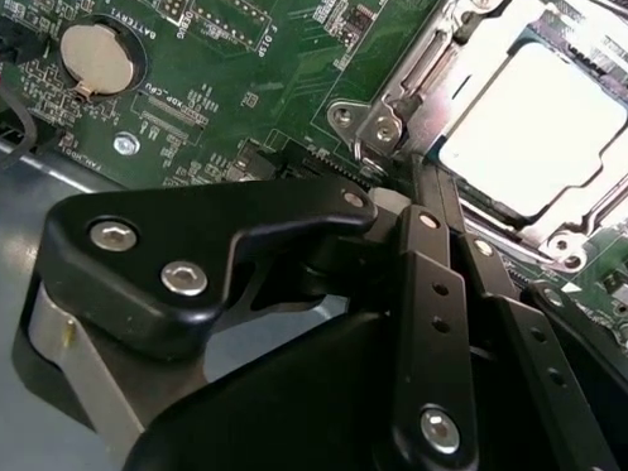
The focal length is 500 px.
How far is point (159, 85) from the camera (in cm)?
14.8
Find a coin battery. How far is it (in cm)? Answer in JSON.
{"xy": [90, 54], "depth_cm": 13.7}
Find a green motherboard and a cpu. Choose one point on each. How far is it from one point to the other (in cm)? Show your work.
Green motherboard: at (236, 57), depth: about 14.2 cm
Cpu: at (527, 125), depth: about 14.1 cm
Offset in the image plane: about 8.5 cm
Depth offset = 14.2 - 14.1 = 0.1 cm
Total distance = sqrt(offset in the image plane^2 + depth offset^2) = sqrt(8.5^2 + 0.1^2) = 8.5 cm
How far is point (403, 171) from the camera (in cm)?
15.0
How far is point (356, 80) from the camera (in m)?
0.145
